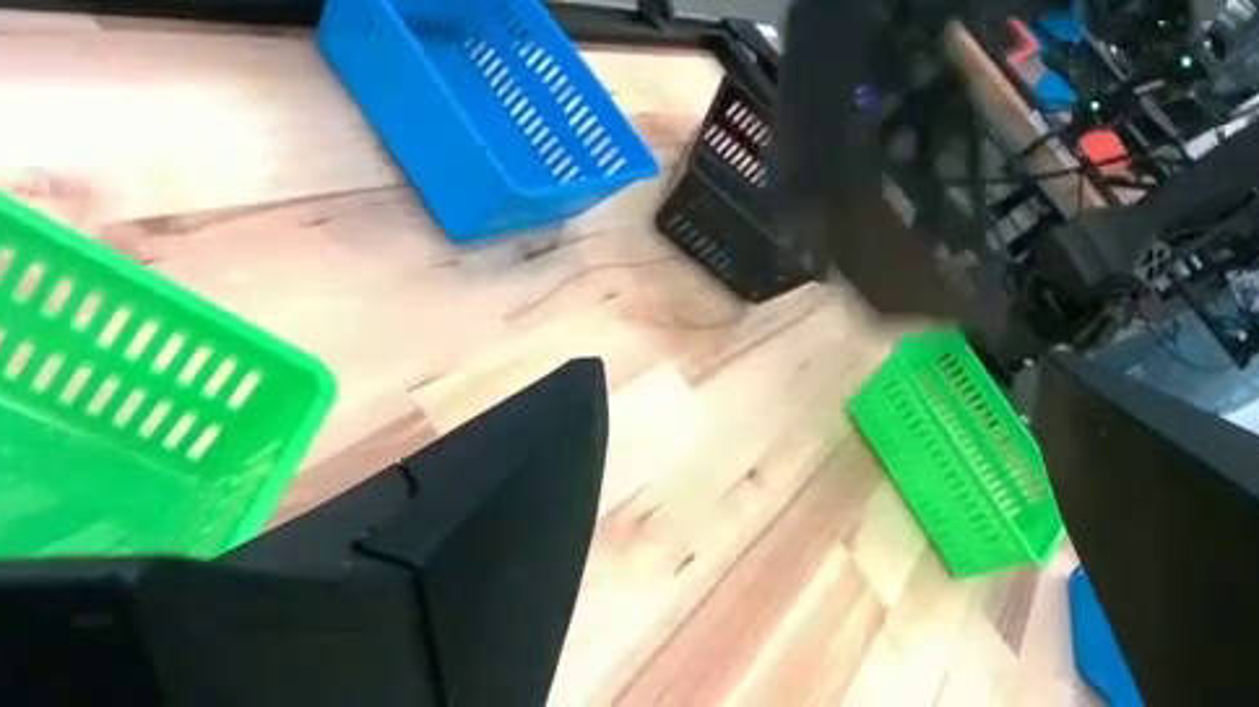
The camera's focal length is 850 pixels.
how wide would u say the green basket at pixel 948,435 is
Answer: about 143 mm
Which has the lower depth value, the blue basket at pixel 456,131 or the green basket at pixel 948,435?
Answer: the blue basket
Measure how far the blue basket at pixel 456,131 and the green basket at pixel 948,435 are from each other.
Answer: about 330 mm
